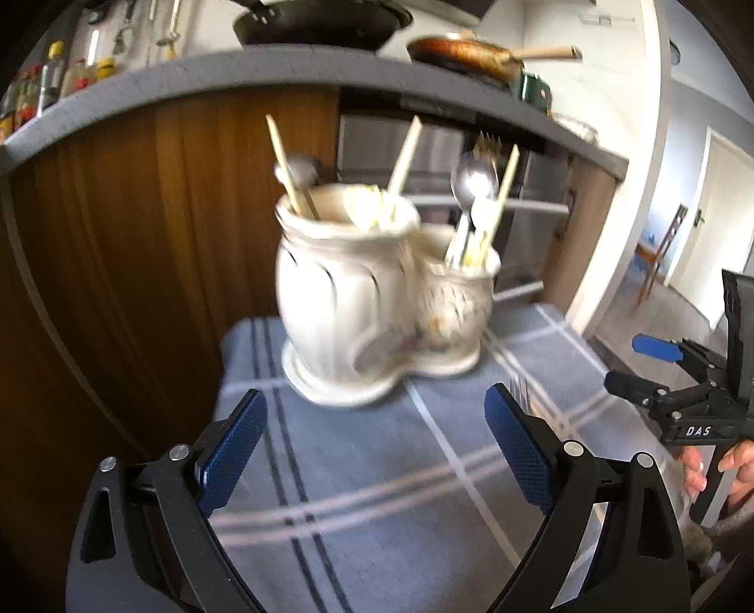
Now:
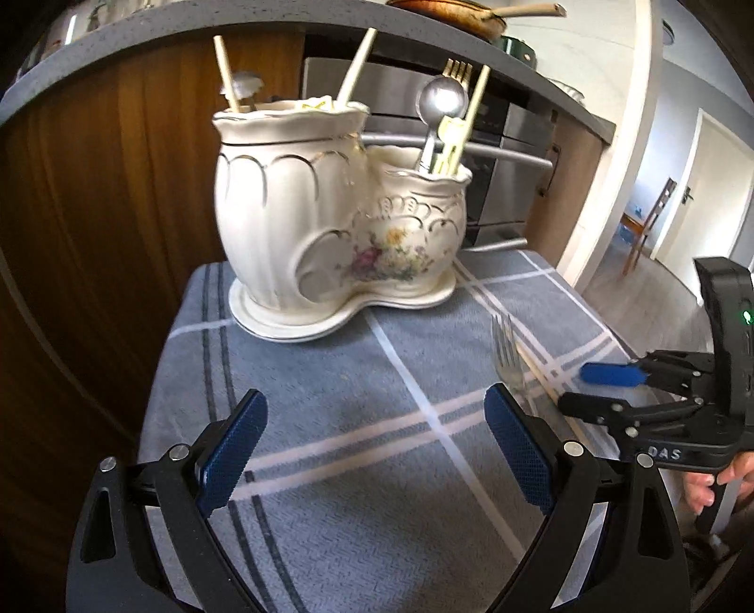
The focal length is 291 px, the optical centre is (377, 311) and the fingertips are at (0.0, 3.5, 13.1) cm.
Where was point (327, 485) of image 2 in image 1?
[375, 523]
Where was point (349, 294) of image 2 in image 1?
[390, 363]
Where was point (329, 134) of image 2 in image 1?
[388, 246]
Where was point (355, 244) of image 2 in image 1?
[403, 332]
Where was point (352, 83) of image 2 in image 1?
[400, 181]
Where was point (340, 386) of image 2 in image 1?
[383, 443]
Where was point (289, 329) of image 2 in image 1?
[340, 395]
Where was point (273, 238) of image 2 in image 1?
[339, 334]
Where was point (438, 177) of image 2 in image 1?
[473, 272]
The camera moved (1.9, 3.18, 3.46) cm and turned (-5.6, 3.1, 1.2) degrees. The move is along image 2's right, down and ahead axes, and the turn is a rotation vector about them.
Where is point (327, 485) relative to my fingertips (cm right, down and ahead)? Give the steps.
Match in image 1: (375, 523)
Lens distortion: too large to triangulate
Estimated depth ≈ 13.2 cm
Right of the camera ≈ -2.6 cm
Down from the camera ≈ 9.2 cm
Offset = (right, down, depth) - fingertips = (-2.6, 9.2, 13.2) - (0.0, 3.5, 13.1) = (-2.6, 5.7, 0.1) cm
Between the fingers? no
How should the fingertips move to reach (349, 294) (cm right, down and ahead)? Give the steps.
Match in image 1: (390, 363)
Lens distortion: small
Without the rotation = (390, 363) rotated by (5.6, -3.1, -1.2) degrees = (375, 334)
Parallax in y = 334 - 294 = 40 px
Pixels from centre = 334 - 311 = 23 px
Depth = (focal length × move down - pixels from centre × move ahead) / parallax = (291 × 3.18 - 23 × 3.46) / 40 = (925.38 - 79.58) / 40 = 845.8 / 40 = 21.1 cm
Right of the camera = (x - centre x) × depth / focal length = (349 - 377) × 21.1 / 291 = -2.0 cm
Down from the camera = (y - centre y) × depth / focal length = (294 - 311) × 21.1 / 291 = -1.2 cm
Offset = (right, down, depth) - fingertips = (-2.0, -1.2, 21.1) - (0.0, 3.5, 13.1) = (-2.0, -4.7, 8.0) cm
Between the fingers? no
